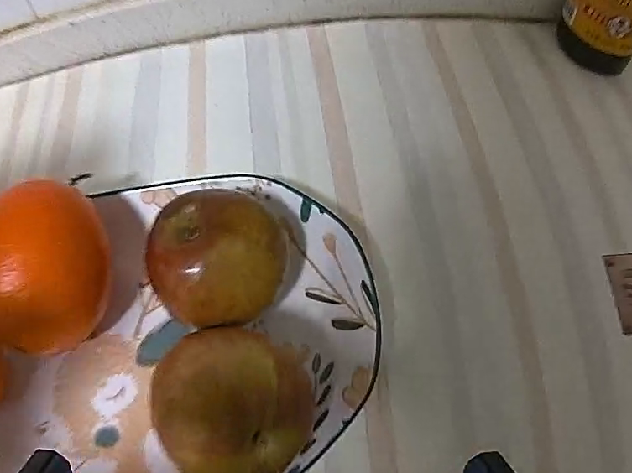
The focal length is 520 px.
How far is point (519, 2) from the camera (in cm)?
31.2
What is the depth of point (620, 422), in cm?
22.6
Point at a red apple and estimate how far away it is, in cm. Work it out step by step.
Location: (220, 257)
Opposite edges: (149, 231), (282, 286)
Size in pixels = sqrt((282 - 149)^2 + (286 - 231)^2) = 144 px
Real size ≈ 6.2 cm
Distance from the camera = focal length * real size / size in pixels = 520 * 6.2 / 144 = 22.4 cm
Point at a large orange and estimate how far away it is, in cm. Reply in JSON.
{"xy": [41, 265], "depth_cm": 20.8}
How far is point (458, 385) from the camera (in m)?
0.244
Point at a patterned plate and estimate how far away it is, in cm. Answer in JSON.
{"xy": [345, 282], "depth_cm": 24.5}
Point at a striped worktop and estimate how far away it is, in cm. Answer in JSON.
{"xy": [478, 213], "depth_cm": 27.4}
